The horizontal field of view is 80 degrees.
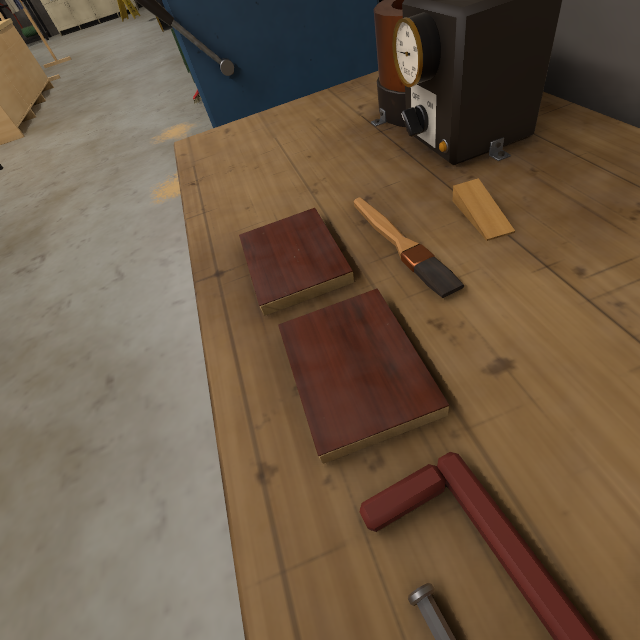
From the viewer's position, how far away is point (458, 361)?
374mm

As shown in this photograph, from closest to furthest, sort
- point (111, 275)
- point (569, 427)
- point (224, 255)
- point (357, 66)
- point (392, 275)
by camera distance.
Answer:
point (569, 427) < point (392, 275) < point (224, 255) < point (357, 66) < point (111, 275)

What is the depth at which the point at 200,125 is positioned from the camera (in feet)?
11.202

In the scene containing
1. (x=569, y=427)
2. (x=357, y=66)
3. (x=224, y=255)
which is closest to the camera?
(x=569, y=427)

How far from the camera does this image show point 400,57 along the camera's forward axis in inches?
22.12

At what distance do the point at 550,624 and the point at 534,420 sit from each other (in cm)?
14.3

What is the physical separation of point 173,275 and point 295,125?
139.9 centimetres

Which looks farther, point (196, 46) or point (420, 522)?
point (196, 46)

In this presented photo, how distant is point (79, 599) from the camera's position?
3.573ft

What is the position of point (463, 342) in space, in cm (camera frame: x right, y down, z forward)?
(14.5, 2.3, 38.7)

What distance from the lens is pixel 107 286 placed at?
6.804 ft

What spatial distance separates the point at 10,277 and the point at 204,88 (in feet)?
6.703

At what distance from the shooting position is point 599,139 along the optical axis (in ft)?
1.866

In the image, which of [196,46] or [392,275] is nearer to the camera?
[392,275]

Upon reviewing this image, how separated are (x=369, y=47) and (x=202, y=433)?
137.5cm

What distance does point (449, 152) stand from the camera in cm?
58.5

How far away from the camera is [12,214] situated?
9.747 feet

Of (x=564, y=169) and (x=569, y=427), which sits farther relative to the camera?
(x=564, y=169)

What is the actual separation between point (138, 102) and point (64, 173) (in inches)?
60.81

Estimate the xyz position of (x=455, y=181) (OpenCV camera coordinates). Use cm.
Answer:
(20.3, -20.8, 57.3)

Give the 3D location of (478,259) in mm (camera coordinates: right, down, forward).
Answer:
(190, -73, 458)

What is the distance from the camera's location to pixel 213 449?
1310mm

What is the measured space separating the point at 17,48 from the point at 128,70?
4.319ft
